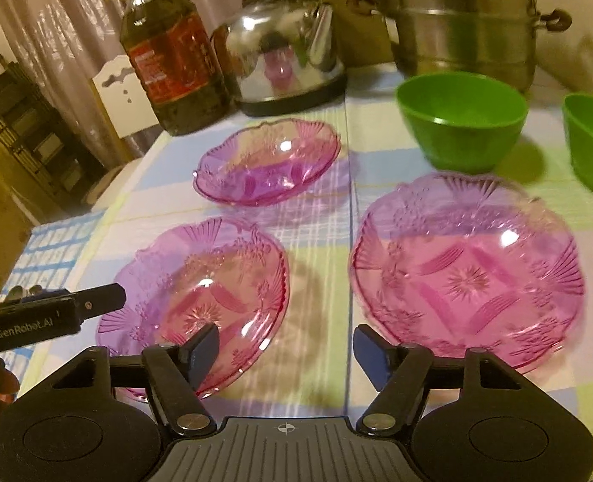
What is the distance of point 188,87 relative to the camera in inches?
20.42

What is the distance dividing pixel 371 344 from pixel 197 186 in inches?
12.08

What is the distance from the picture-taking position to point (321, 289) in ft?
0.891

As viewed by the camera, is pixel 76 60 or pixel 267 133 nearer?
pixel 267 133

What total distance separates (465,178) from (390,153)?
136 mm

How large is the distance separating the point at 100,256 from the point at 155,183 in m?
0.156

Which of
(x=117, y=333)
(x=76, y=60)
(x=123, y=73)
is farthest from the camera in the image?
(x=76, y=60)

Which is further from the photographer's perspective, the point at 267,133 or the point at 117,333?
the point at 267,133

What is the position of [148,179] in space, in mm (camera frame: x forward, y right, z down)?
(503, -255, -108)

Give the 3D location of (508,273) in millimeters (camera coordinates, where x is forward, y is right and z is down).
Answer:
(221, 177, 25)

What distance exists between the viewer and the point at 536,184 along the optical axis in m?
0.276

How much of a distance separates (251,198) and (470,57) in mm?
373

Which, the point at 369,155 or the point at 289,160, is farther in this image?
the point at 289,160

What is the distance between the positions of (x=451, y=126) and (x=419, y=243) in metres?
0.113

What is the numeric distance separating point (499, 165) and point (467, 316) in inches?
8.13

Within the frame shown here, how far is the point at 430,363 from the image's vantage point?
7.9 cm

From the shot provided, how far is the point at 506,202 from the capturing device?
0.233m

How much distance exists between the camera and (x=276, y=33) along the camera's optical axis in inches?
17.27

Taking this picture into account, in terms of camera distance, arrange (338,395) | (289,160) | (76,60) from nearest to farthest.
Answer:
(338,395), (289,160), (76,60)

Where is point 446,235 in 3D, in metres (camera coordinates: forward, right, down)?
(0.262, 0.134, -0.006)

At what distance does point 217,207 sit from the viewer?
0.393 metres

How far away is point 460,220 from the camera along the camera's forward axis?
258 millimetres

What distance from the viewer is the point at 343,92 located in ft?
1.748
